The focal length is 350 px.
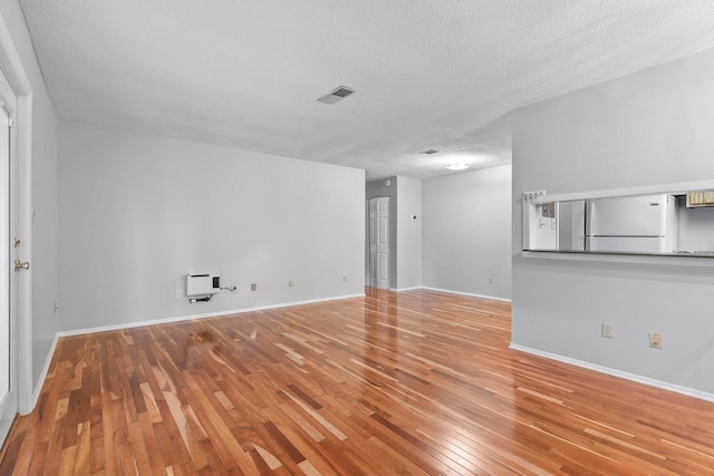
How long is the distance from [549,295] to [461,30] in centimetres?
247

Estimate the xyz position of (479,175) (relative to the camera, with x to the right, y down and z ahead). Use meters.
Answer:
(2.34, -1.20, 6.62)

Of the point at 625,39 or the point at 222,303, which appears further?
the point at 222,303

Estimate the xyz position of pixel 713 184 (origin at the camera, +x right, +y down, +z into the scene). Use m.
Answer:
(2.47, -0.37, 2.40)

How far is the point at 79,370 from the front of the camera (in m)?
2.93

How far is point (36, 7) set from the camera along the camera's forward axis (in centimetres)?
206

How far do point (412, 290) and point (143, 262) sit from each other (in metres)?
4.99

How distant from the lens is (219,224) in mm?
5059

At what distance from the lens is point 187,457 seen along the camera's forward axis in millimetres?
1751

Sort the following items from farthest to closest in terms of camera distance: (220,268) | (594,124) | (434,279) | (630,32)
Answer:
1. (434,279)
2. (220,268)
3. (594,124)
4. (630,32)

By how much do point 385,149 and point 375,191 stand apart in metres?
2.77

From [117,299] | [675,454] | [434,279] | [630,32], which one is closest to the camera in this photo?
[675,454]

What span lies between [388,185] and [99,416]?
20.8 ft

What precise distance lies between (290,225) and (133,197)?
2.27m

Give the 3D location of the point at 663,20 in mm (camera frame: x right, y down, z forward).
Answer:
(1881, -1336, 2123)

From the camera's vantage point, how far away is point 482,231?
6.59 meters

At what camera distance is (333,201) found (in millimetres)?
6406

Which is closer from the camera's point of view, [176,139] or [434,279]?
[176,139]

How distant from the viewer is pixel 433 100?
3383 millimetres

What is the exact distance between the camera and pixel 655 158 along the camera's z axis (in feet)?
8.80

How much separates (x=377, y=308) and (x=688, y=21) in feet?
15.1

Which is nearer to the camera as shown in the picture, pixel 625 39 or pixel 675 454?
pixel 675 454

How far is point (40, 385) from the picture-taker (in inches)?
101
